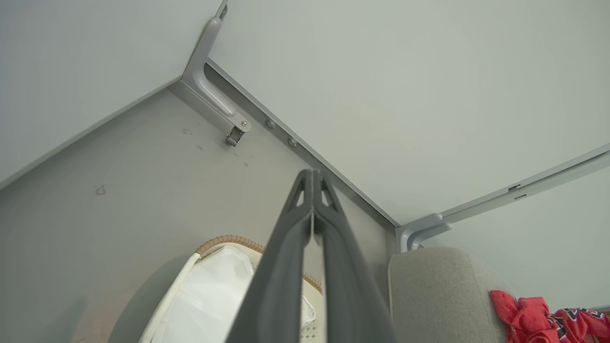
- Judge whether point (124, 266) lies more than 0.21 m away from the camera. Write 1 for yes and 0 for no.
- 1
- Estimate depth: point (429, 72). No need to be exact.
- About 56 cm from the camera.
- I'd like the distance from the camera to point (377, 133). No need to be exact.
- Roughly 70 cm from the viewpoint.
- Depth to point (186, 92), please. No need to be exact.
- About 65 cm from the camera.
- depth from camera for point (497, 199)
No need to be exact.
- 76 cm, roughly.
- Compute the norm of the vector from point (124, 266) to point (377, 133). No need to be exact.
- I'd say 67 cm.
